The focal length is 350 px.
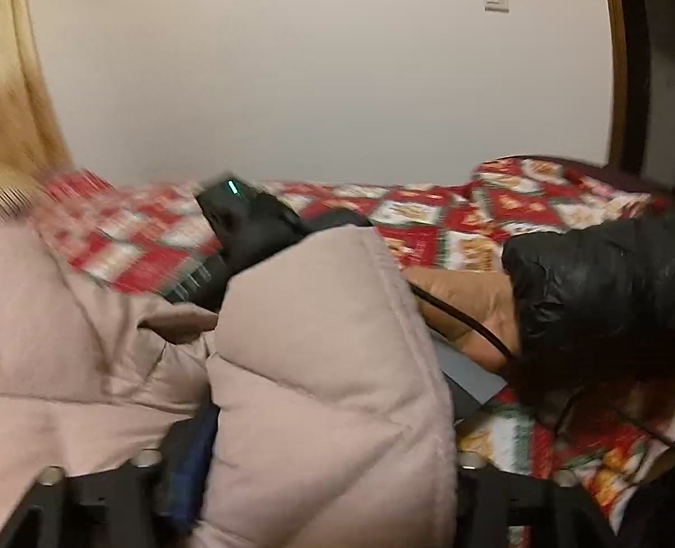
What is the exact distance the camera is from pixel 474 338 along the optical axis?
0.560 feet

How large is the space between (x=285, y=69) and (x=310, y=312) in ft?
4.409

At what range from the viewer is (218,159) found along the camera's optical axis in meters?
1.483

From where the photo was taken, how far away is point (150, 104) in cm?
136.2

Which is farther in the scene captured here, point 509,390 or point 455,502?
point 509,390

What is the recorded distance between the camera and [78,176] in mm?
1260

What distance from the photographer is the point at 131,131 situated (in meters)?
1.466

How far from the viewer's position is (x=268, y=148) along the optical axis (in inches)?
54.62

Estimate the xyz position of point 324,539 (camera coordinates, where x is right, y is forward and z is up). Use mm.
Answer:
(-2, 61, -60)

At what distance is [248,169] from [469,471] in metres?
1.562

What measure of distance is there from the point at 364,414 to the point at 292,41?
1.356 m

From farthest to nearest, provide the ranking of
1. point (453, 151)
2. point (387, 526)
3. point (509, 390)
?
point (453, 151)
point (509, 390)
point (387, 526)

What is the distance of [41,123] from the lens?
1075 millimetres

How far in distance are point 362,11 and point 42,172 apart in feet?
5.141

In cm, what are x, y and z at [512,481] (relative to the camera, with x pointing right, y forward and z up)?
(4.7, 6.9, -5.2)

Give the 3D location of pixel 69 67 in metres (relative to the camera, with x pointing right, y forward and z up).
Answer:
(-1.339, 1.133, 1.129)

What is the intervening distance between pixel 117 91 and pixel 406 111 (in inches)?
56.02

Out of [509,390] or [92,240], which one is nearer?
[509,390]

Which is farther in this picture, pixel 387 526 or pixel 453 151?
pixel 453 151

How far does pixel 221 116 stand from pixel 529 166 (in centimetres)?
131.0

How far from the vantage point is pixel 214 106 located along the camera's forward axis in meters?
1.320

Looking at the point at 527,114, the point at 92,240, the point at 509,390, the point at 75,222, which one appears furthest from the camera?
the point at 527,114

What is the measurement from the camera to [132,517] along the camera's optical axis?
1.85 inches
